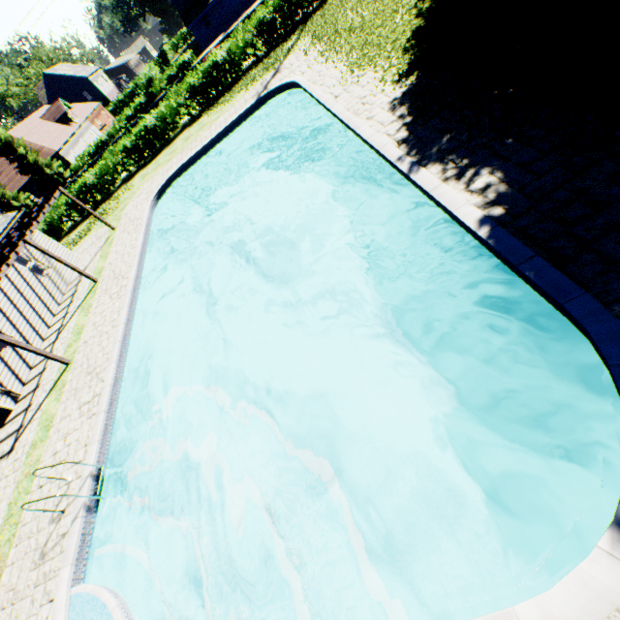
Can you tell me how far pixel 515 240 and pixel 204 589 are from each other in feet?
25.3

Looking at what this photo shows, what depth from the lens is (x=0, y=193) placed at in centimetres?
3706

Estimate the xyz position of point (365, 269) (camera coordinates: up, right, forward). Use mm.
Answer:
(1208, 1673, 9312)

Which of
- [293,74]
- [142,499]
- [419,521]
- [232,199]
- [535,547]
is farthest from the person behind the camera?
[232,199]

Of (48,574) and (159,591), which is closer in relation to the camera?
(159,591)

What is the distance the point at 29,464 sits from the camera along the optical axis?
911 centimetres

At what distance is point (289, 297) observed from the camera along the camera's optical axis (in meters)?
10.6

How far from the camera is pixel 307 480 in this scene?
6375 mm

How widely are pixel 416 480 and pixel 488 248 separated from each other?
14.0ft

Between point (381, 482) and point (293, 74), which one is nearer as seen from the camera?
point (381, 482)

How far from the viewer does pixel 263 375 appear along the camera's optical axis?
917cm

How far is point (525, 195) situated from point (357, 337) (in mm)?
4572

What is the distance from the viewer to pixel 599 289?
3.88m

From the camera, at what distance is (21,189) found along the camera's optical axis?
39.7 metres

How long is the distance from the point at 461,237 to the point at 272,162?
15.4m

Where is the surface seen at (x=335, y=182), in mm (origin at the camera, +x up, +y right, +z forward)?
(5445, 1097, 13250)

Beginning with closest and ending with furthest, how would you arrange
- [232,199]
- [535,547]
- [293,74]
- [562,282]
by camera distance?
[562,282], [535,547], [293,74], [232,199]

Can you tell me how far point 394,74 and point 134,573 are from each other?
556 inches

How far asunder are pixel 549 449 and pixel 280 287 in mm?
8491

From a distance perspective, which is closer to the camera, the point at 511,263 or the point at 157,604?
the point at 511,263

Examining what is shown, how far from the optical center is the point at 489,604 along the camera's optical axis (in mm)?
3857

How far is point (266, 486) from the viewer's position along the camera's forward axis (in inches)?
267

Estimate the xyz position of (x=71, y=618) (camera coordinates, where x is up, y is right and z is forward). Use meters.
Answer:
(-5.58, -4.32, 5.61)
